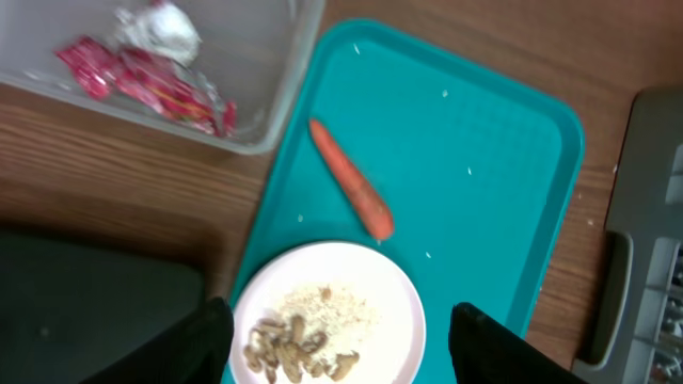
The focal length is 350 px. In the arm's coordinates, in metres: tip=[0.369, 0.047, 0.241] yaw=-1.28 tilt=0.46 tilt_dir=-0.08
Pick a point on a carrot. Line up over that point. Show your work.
Carrot: at (368, 204)
Going straight down, the gripper lands at: (295, 221)
Error right in the image: about 0.065 m
Error up in the image: about 0.018 m
Image right, in the arm's axes = (cos(yaw), sin(yaw)) = (cos(-1.28), sin(-1.28)) = (0.287, -0.958)
Image up, in the arm's axes = (-sin(yaw), cos(yaw)) = (0.958, 0.287)
Move = error right * image right + error up * image up = 0.065 * (0.287, -0.958) + 0.018 * (0.958, 0.287) = (0.036, -0.057) m
Target = tip + move = (0.369, 0.047) + (0.036, -0.057) = (0.405, -0.010) m
Distance to move = sqrt(0.036^2 + (-0.057)^2) = 0.067 m
Lined up already (within 0.02 m)? 0.067 >= 0.02, so no
